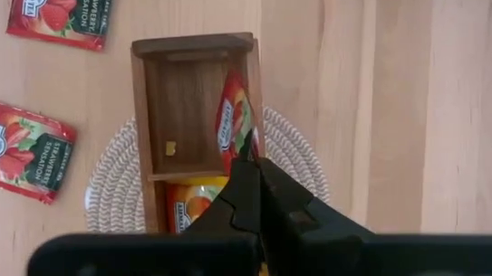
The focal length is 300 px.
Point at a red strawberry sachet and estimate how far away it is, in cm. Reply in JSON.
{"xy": [19, 156], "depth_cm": 22.9}
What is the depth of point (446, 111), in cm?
24.3
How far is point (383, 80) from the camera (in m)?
0.241
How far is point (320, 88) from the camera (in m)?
0.239
